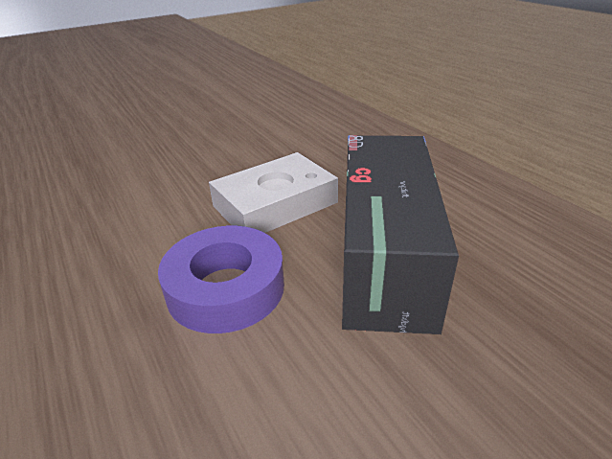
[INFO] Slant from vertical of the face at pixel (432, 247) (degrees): 89°
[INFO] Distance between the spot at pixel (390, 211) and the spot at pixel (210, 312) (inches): 4 inches
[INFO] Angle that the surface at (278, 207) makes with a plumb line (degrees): 1°
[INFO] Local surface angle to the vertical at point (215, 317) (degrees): 0°
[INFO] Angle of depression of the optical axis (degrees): 36°
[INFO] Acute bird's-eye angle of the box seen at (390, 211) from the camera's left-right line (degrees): 85°
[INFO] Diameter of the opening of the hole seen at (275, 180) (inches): 1 inch
